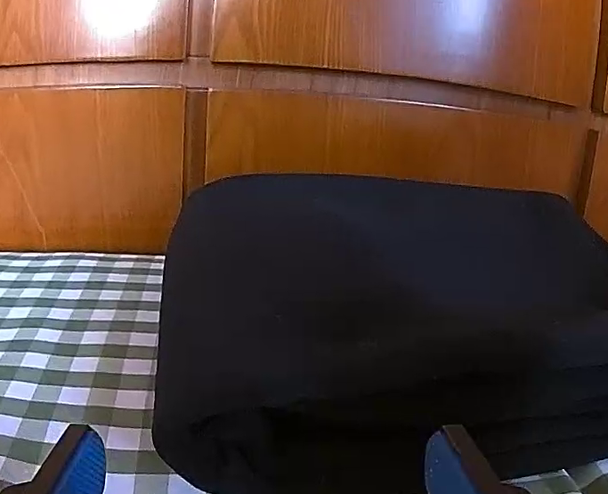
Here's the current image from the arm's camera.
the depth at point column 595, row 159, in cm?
~48.6 cm
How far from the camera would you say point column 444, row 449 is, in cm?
~9.8 cm
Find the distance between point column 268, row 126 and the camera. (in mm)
~438 mm
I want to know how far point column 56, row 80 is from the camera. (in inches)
~15.7 in
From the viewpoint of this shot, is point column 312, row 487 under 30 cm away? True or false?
true
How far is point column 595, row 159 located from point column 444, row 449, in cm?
~48.6 cm
